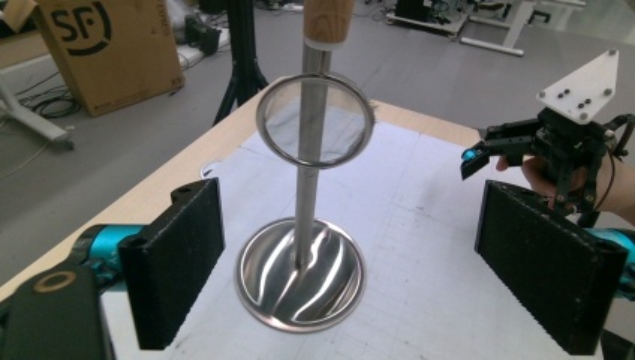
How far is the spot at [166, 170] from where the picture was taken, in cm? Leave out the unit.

49.6

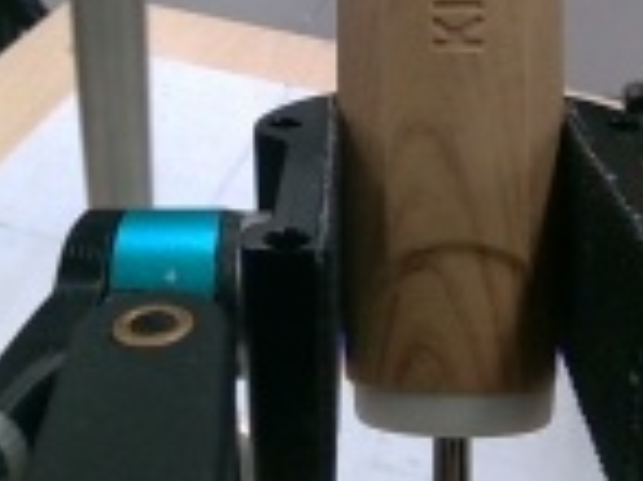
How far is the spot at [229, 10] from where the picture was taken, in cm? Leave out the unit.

207.9

